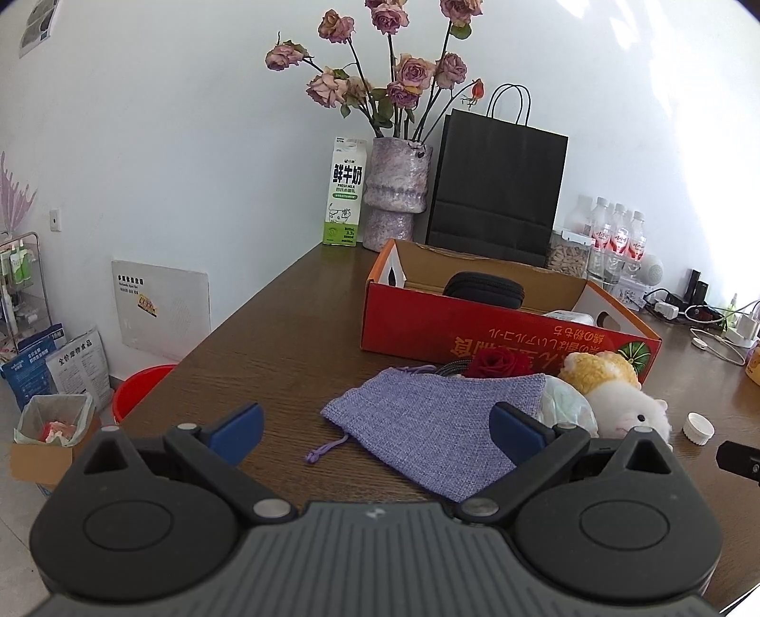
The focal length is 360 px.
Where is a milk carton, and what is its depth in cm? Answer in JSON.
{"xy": [349, 155], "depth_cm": 67.9}
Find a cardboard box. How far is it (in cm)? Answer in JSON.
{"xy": [413, 322], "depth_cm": 32.3}
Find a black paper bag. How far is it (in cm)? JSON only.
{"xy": [499, 172], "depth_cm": 64.5}
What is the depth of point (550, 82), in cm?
62.9
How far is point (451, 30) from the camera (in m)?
0.438
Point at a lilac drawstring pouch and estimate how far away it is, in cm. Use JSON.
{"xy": [426, 425], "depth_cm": 24.3}
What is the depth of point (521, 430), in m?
0.109
